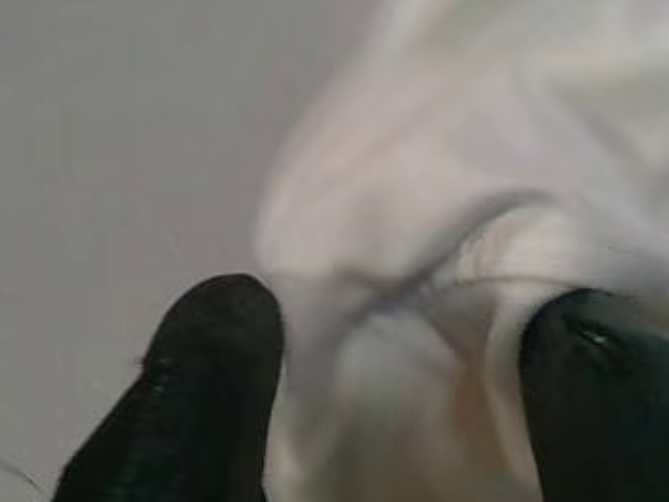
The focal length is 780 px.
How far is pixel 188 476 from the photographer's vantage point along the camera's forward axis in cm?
6.3

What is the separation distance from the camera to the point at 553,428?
0.079 m

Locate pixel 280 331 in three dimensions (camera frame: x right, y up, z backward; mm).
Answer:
(-7, -10, -93)

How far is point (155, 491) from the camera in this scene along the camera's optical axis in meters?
0.061

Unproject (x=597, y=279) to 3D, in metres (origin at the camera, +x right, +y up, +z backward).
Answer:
(0.035, -0.004, -0.104)

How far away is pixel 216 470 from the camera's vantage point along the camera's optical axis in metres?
0.064

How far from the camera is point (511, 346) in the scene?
3.61 inches

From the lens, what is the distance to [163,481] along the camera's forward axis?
2.44 inches

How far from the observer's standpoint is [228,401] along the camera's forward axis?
7.2 cm

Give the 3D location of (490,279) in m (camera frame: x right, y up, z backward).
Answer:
(0.020, -0.004, -0.098)

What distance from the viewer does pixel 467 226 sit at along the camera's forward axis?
0.111 m

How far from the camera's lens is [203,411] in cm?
6.9
